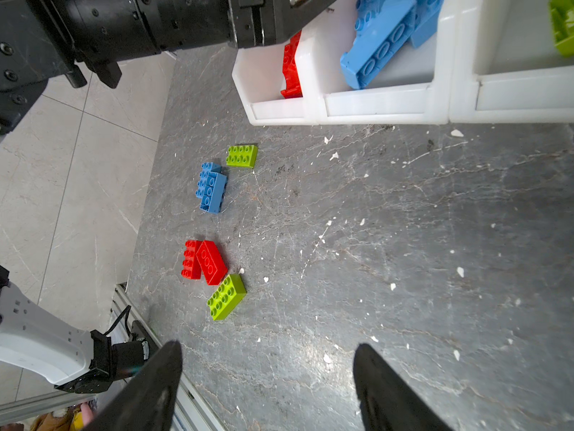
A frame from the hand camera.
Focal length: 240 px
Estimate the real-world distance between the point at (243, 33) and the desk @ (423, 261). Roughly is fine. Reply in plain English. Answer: Straight line: 21 centimeters.
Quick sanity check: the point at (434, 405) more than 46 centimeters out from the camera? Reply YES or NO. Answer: NO
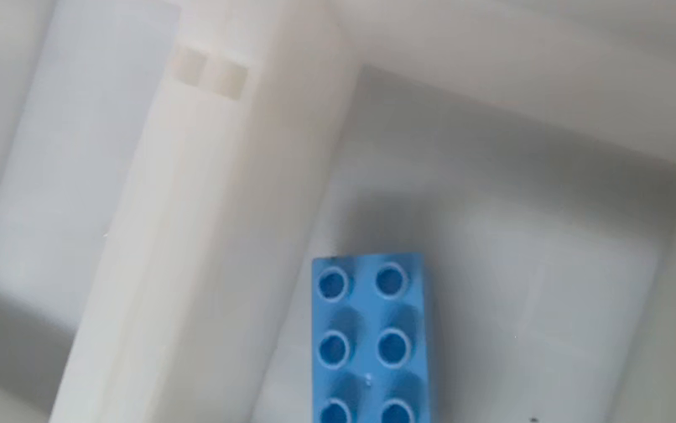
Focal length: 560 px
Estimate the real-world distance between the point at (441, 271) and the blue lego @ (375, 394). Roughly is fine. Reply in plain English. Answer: Straight line: 4 centimeters.
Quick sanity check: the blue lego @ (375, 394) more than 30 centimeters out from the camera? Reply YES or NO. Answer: NO
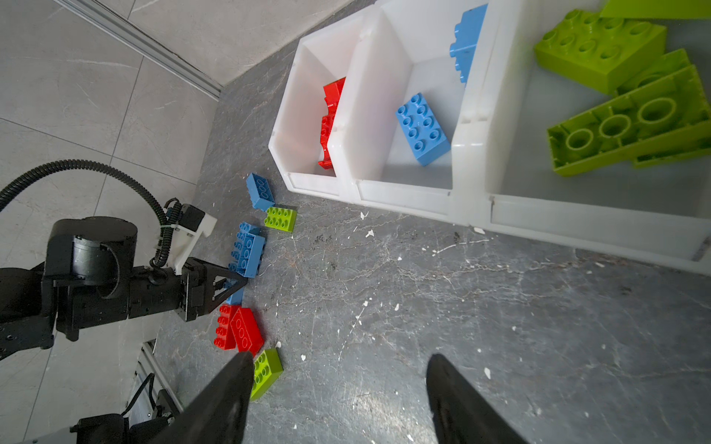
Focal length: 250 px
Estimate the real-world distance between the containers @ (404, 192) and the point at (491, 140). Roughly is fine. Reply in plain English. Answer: Straight line: 8 centimeters.
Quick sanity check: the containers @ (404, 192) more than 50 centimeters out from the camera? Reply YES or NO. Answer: NO
